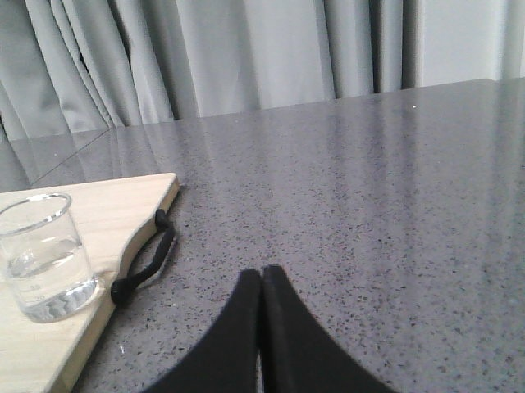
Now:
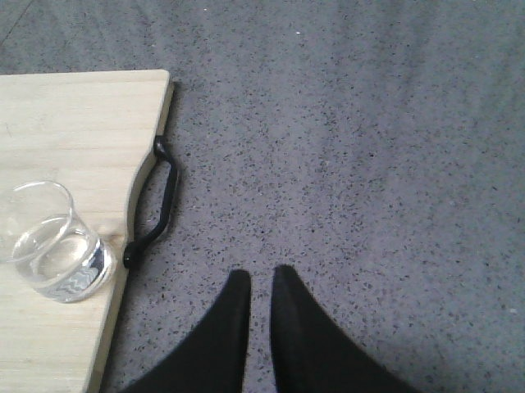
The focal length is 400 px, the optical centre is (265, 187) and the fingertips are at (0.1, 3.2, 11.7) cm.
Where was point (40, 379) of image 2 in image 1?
[2, 384]
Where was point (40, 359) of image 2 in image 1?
[7, 368]
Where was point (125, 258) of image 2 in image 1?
[113, 290]
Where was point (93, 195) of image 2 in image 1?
[93, 248]
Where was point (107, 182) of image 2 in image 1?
[108, 238]
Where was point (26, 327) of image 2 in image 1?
[0, 345]
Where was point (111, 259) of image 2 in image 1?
[99, 287]
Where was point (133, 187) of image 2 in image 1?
[131, 240]
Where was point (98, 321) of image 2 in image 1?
[74, 334]
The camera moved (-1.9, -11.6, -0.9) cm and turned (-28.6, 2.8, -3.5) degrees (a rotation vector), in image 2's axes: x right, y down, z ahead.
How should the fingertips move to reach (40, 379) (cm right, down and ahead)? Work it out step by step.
Same point in image 1: (2, 384)
Lens distortion: too large to triangulate
Estimated depth ≈ 21.3 cm
Right of the camera = (x − centre x) × depth / focal length = (40 − 265) × 21.3 / 400 = -12.0 cm
Down from the camera = (y − centre y) × depth / focal length = (379 − 187) × 21.3 / 400 = 10.2 cm
From the fingertips = (right, down, depth) − fingertips = (-12.0, 10.2, 21.3) − (0.1, 3.2, 11.7) = (-12.1, 7.0, 9.6) cm
If I closed now, would that point be between the fingertips? no
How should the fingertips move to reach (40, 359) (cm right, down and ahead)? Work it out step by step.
Same point in image 1: (7, 368)
Lens distortion: small
Corrected for the turn = (7, 368) rotated by (28.6, -2.8, 3.5) degrees = (-4, 144)
Shift in y = 144 − 359 = -215 px
Pixels from centre = 144 − 187 = -43 px
Depth = (focal length × move down − pixels from centre × move ahead) / shift = (400 × (-11.6) − (-43) × (-0.9)) / (-215) = (-4640 − 38.7) / (-215) = -4678.7 / (-215) = 21.8 cm
Right of the camera ≈ -12.1 cm
Down from the camera ≈ 9.2 cm
From the fingertips = (right, down, depth) − fingertips = (-12.1, 9.2, 21.8) − (0.1, 3.2, 11.7) = (-12.2, 6.0, 10.1) cm
If I closed now, would that point be between the fingertips? no
